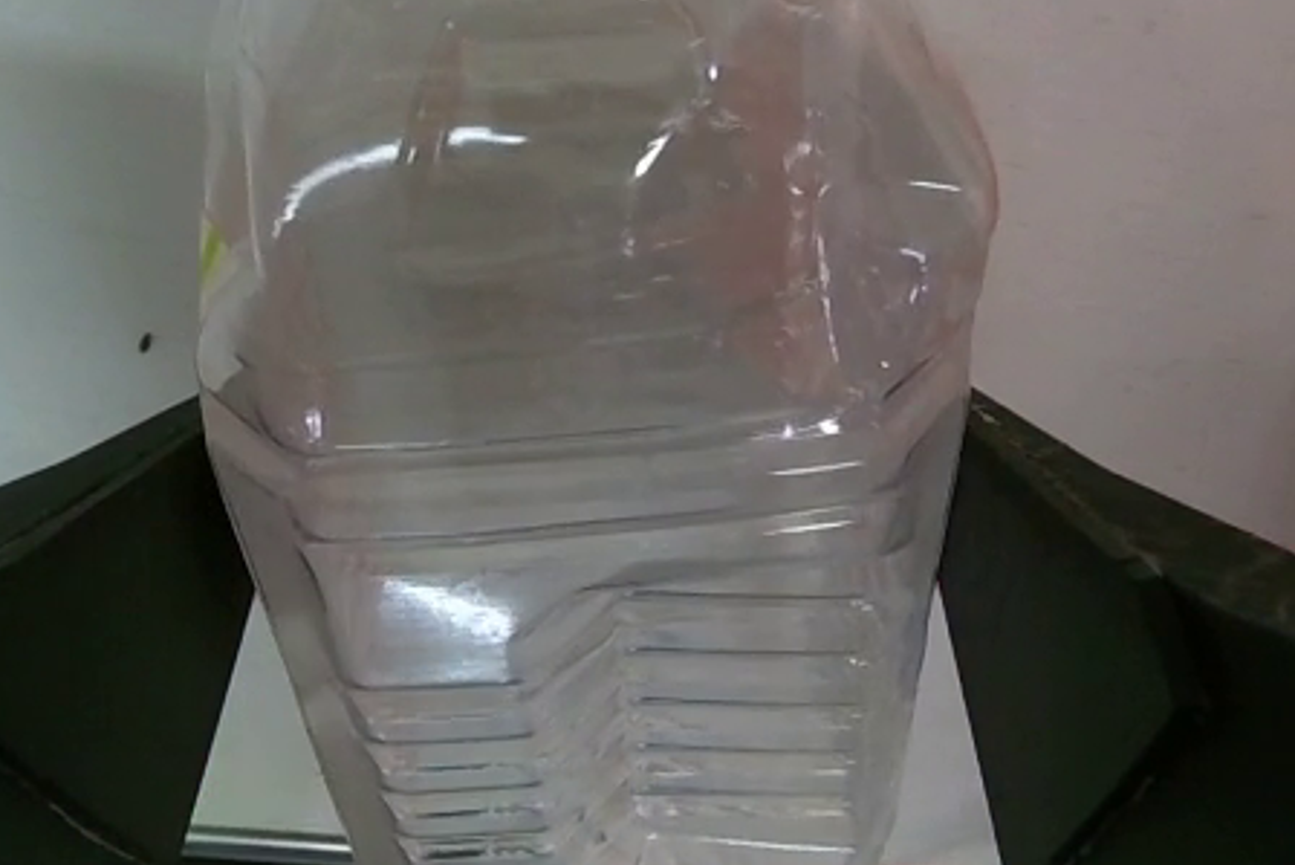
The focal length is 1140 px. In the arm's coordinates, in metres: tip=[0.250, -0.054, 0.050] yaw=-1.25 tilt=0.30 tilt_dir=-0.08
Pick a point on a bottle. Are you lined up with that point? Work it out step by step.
Bottle: pixel (596, 224)
Where the gripper would land: (596, 404)
Gap right in the image ≈ -0.001 m
Gap up in the image ≈ 0.038 m
Image right, in the arm's axes = (cos(yaw), sin(yaw)) = (cos(-1.25), sin(-1.25)) = (0.315, -0.949)
Image up, in the arm's axes = (-sin(yaw), cos(yaw)) = (0.949, 0.315)
Move = gap right × image right + gap up × image up = -0.001 × (0.315, -0.949) + 0.038 × (0.949, 0.315) = (0.036, 0.013) m
Target = tip + move = (0.250, -0.054) + (0.036, 0.013) = (0.286, -0.041) m
Length of the move = √(0.036² + 0.013²) = 0.038 m
Lined up (within 0.02 m)? 0.038 ≥ 0.02, so no
